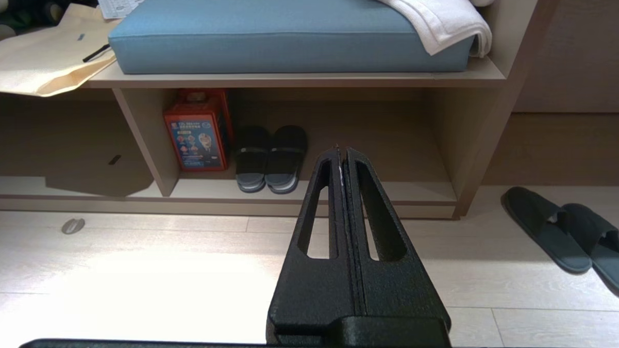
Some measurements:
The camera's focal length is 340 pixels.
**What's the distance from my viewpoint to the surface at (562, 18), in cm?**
103.3 cm.

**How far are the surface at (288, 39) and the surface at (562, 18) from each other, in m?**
0.946 m.

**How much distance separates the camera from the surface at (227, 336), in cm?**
71.6 cm.

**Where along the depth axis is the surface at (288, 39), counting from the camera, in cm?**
64.2 cm.

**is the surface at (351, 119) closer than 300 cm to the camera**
Yes.

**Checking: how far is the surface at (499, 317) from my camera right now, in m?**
0.732 m.

